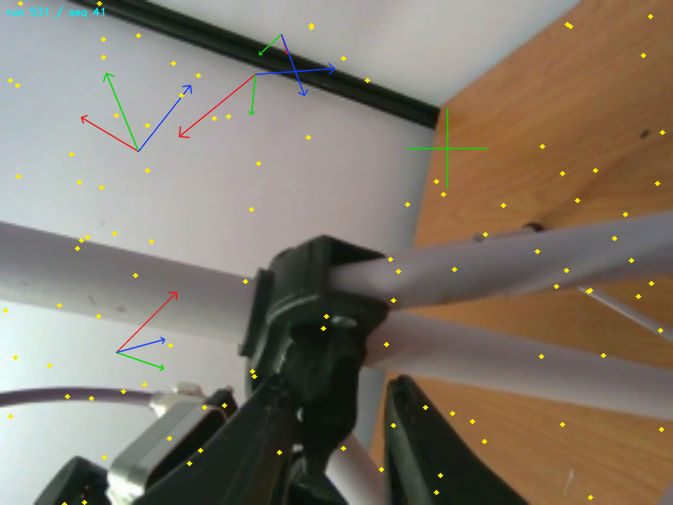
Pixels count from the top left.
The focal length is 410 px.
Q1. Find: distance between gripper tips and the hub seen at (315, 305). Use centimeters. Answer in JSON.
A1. {"answer_cm": 2.1}

